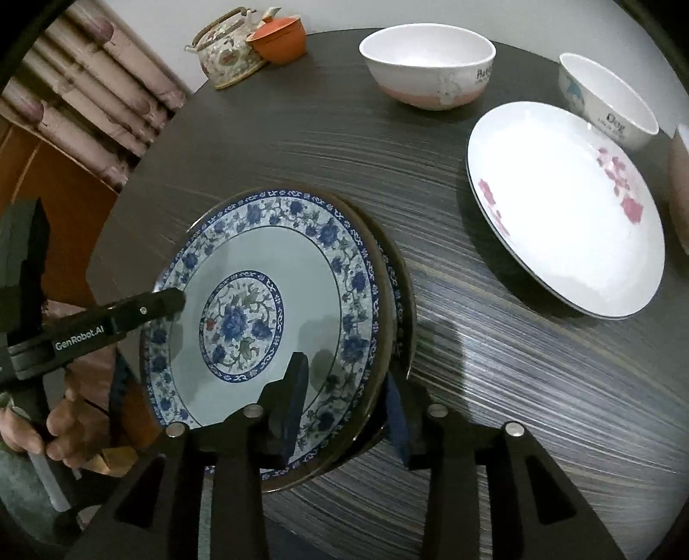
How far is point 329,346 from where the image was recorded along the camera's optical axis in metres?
0.12

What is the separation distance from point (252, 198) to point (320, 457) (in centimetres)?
15.2

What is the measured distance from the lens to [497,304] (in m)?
0.12

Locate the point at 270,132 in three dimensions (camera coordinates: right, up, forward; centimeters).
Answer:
(-7.0, 15.8, 21.3)

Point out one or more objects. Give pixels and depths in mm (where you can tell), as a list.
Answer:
- brownish bowl (680, 181)
- pink-and-white bowl (425, 65)
- orange lidded cup (278, 38)
- blue-and-white floral plate (274, 275): 146 mm
- patterned teapot (226, 49)
- curtain (87, 87)

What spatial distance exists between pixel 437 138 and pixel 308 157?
0.10 meters

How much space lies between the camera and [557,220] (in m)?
0.12

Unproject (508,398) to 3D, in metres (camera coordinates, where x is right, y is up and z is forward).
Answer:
(0.085, -0.053, 0.110)

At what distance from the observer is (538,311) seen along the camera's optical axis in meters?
0.12

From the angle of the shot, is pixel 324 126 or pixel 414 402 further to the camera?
pixel 324 126

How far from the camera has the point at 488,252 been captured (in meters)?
0.13

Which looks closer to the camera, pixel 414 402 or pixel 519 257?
pixel 414 402

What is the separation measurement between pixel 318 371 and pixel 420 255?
8.3 centimetres

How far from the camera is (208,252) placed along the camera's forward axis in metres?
0.17

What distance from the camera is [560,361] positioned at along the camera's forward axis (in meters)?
0.10

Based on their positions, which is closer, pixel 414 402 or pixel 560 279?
pixel 414 402

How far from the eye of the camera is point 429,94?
0.455 ft

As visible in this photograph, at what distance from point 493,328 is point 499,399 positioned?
0.04 meters
